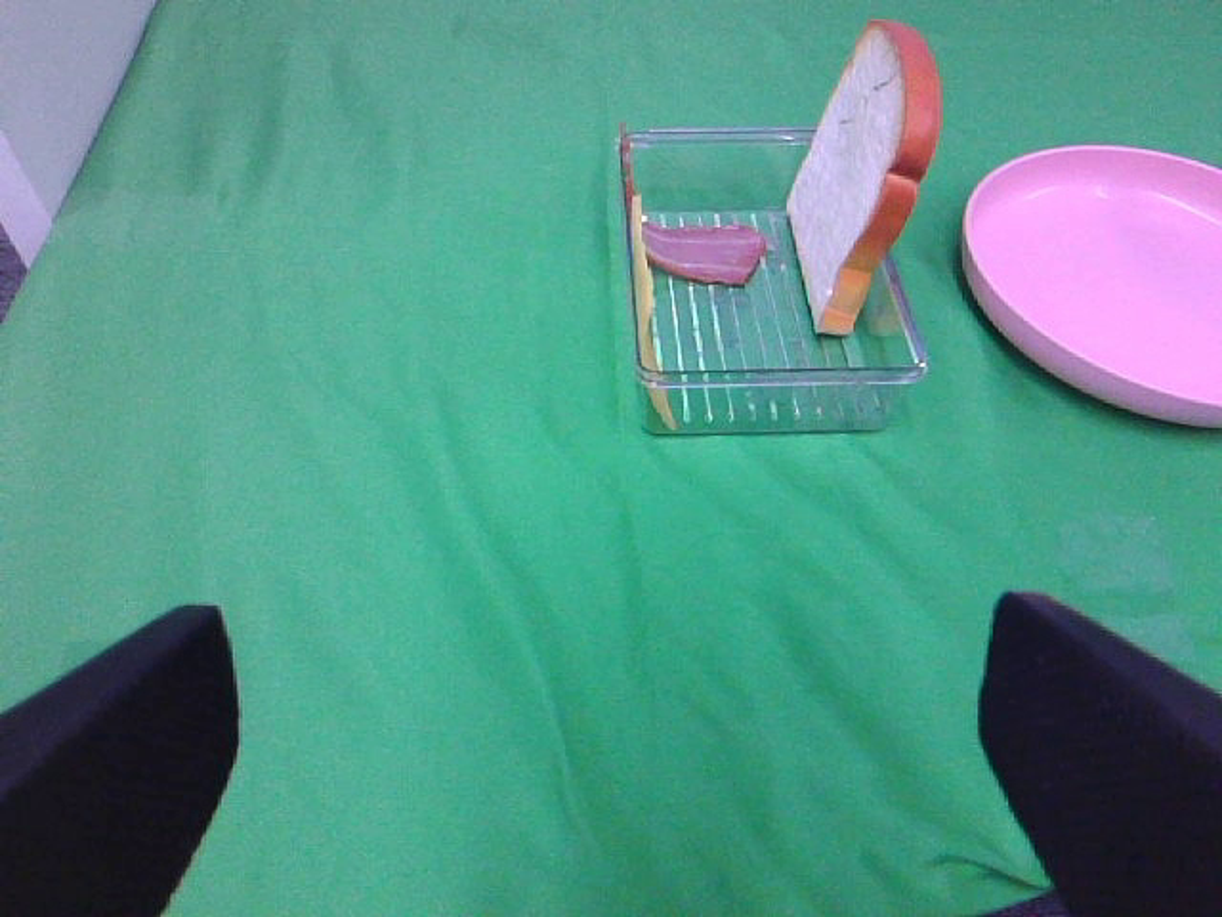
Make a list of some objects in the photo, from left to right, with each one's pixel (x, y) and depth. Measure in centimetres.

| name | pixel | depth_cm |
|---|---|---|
| orange bread slice | [854, 191] | 46.4 |
| pink plate | [1102, 264] | 54.1 |

